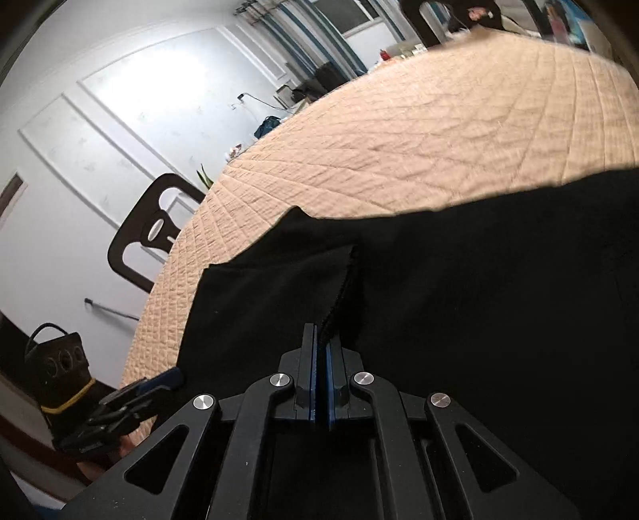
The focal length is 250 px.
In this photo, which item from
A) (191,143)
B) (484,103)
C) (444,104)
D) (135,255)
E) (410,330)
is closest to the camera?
(410,330)

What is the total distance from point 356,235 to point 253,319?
8.5 centimetres

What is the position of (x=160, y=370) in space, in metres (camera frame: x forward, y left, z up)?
(0.250, 0.203, -0.132)

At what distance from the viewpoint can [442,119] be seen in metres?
0.178

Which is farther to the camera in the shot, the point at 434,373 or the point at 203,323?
the point at 203,323

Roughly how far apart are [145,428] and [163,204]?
5.421 feet

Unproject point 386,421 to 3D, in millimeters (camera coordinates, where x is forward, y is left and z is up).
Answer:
(54, -18, -40)

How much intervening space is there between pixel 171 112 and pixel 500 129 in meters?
2.302

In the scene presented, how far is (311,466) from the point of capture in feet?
0.267

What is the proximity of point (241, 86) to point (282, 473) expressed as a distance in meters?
3.233

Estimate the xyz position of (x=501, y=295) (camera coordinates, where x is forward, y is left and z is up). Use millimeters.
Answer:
(77, -73, -11)

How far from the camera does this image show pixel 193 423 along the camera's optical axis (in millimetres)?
52

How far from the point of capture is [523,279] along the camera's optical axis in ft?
0.234

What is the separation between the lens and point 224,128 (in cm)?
196.3

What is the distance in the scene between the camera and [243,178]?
0.471m

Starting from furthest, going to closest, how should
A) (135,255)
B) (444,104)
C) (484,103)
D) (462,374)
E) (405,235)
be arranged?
(135,255) → (444,104) → (484,103) → (405,235) → (462,374)

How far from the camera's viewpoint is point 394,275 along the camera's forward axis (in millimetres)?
114

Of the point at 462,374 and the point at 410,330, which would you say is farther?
the point at 410,330

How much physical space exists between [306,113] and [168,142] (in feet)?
5.403

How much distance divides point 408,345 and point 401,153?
0.161 meters

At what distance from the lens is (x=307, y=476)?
0.079 m

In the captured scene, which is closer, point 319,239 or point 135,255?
point 319,239

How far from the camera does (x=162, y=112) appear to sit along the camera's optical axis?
1.429 meters
